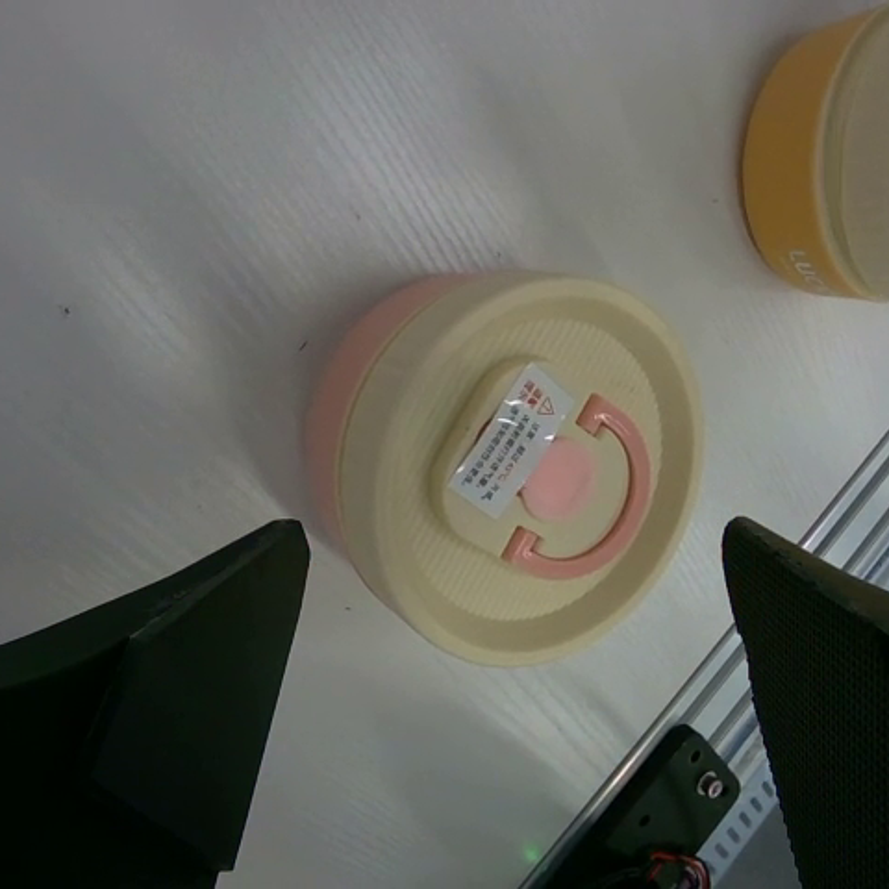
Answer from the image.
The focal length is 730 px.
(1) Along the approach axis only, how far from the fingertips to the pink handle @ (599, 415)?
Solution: 61 millimeters
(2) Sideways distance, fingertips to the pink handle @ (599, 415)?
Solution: 26 millimeters right
